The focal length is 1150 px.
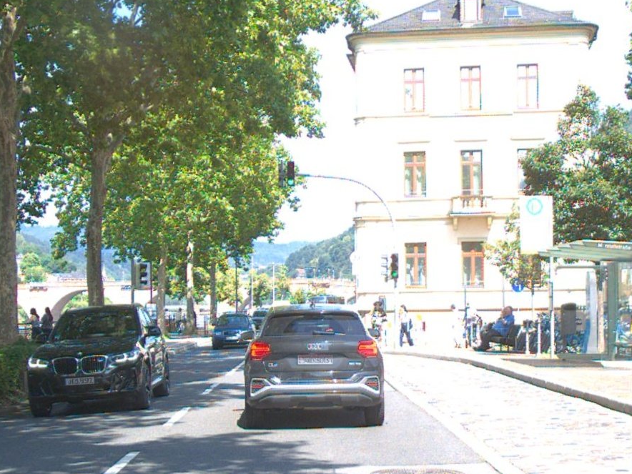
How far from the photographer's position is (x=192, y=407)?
18.1m

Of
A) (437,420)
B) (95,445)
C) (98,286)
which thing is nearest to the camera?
(95,445)

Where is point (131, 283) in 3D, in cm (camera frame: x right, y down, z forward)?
(-659, 159, 4127)

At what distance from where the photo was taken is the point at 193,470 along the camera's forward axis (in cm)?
1076

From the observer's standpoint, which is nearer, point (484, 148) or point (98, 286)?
point (98, 286)

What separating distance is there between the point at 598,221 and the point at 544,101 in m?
26.2

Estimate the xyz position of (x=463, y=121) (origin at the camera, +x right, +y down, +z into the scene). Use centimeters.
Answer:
(701, -518, 5506)

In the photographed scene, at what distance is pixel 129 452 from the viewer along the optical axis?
1244 cm

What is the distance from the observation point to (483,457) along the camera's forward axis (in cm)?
1108

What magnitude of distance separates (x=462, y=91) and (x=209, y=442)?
44.1 m

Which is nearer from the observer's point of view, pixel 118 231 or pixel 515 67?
pixel 515 67

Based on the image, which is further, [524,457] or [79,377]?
[79,377]

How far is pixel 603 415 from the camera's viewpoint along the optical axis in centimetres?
1442

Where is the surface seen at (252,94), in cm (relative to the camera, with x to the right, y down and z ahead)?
(-185, -396, 3385)

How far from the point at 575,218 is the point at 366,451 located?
1867 centimetres

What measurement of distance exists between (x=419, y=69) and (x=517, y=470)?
46.8m

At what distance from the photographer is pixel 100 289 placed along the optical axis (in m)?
37.0

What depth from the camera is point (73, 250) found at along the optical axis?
6159 centimetres

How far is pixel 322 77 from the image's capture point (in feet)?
132

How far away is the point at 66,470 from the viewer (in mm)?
11241

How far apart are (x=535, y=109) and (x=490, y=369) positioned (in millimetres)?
31529

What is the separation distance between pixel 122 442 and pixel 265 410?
1.73 metres

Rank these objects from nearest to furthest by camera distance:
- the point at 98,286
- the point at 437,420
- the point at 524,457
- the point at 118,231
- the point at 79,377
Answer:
the point at 524,457 < the point at 437,420 < the point at 79,377 < the point at 98,286 < the point at 118,231
